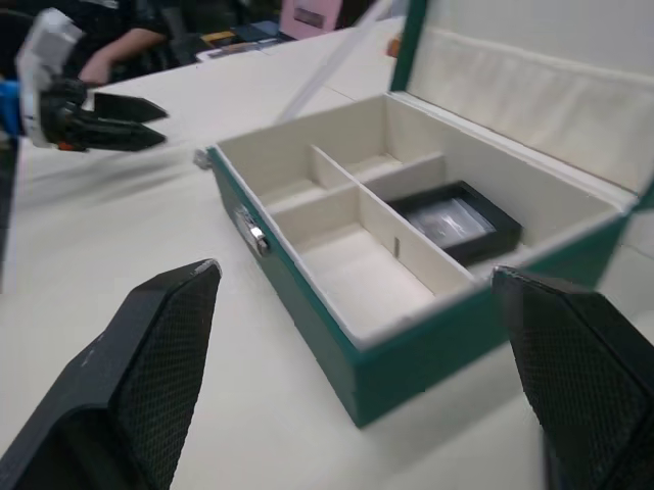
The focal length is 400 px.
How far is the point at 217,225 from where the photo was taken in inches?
13.38

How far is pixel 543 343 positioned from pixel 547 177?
0.657ft

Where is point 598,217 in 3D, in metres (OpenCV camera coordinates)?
(0.142, -0.014, 0.205)

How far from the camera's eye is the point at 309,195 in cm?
35.2

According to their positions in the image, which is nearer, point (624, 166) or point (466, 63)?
point (624, 166)

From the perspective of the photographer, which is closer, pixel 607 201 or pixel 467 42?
pixel 607 201

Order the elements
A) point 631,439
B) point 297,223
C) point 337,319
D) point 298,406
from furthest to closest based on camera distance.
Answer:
point 297,223
point 298,406
point 337,319
point 631,439

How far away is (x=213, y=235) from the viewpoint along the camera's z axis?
1.079 ft

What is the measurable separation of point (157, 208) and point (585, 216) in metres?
0.34

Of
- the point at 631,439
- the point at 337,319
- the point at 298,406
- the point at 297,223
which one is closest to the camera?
the point at 631,439

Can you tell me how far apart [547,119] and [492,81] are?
0.06 meters

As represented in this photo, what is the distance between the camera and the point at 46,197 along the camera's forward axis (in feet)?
1.31

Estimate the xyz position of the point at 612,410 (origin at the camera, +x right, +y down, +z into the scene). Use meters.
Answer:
(0.046, 0.026, 0.062)

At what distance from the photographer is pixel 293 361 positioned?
229mm

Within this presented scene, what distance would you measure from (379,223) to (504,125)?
12.8 cm

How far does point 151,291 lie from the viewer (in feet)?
0.24

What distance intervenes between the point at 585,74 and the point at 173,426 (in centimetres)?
31.1

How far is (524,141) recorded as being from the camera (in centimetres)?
29.0

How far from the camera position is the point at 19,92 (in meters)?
0.35

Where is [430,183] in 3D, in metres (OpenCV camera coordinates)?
(0.084, -0.049, 0.320)

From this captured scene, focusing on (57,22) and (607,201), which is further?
(57,22)

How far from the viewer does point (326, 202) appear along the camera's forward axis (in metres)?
0.28
